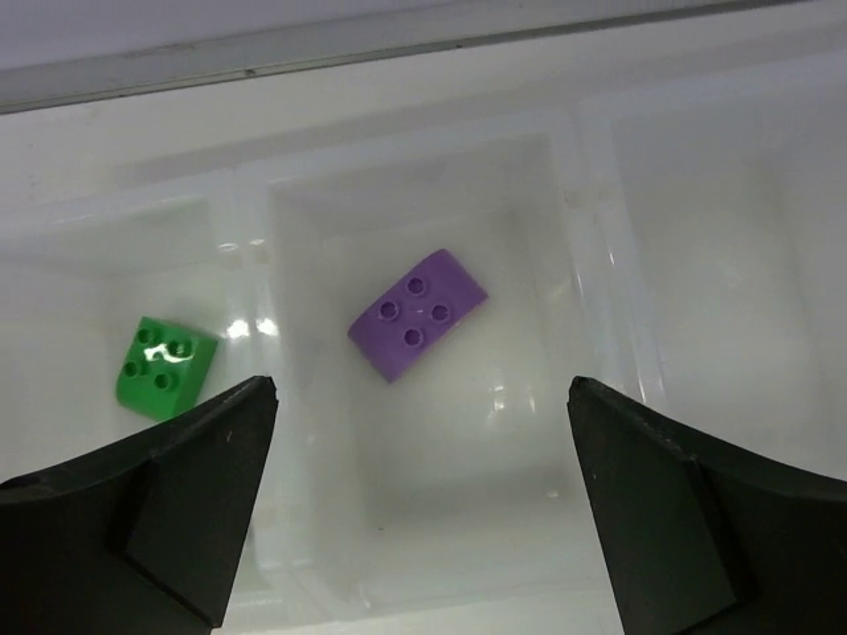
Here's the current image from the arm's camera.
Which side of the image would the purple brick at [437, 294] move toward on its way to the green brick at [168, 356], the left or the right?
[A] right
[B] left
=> B
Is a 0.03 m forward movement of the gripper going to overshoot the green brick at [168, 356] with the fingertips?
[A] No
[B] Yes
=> A
